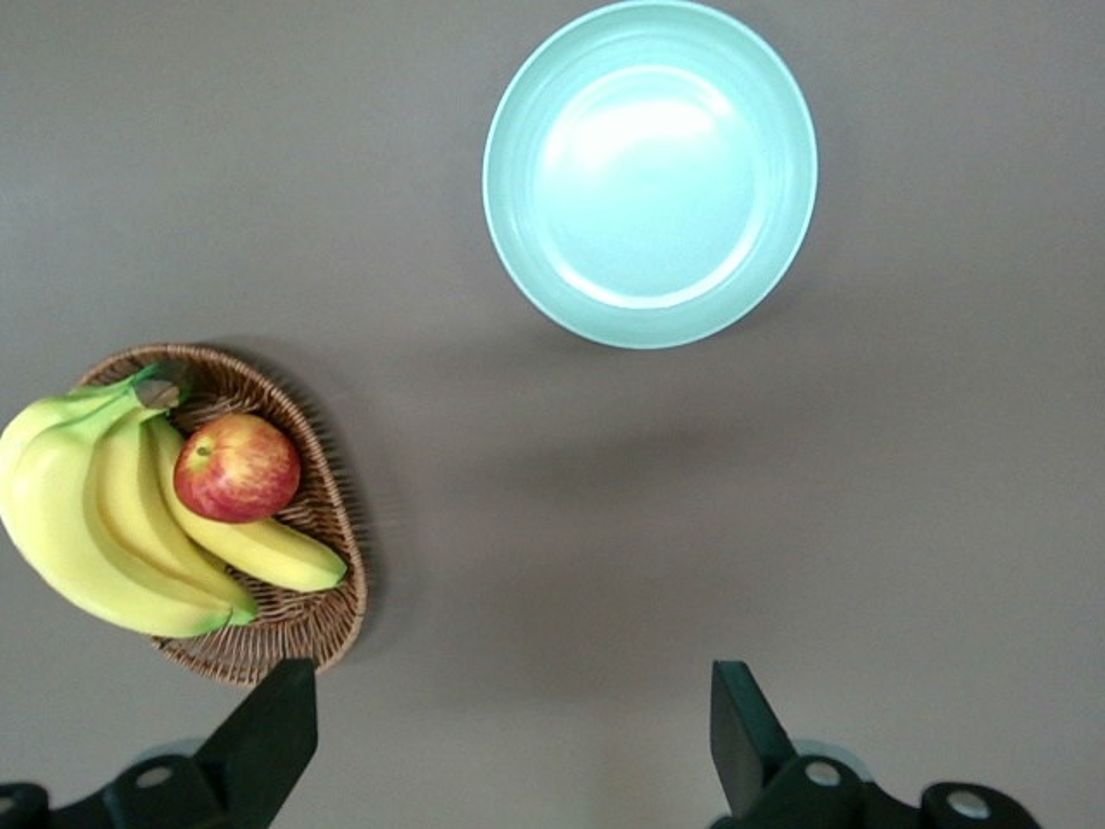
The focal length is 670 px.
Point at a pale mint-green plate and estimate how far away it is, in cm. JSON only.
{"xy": [650, 156], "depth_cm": 41.2}
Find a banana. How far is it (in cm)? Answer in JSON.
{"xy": [52, 493], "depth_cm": 39.9}
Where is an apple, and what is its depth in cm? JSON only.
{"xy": [235, 475], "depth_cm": 42.7}
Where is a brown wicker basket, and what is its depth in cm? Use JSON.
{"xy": [316, 626], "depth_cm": 53.2}
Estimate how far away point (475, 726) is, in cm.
56.7
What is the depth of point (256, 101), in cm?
42.5
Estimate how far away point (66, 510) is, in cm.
40.4
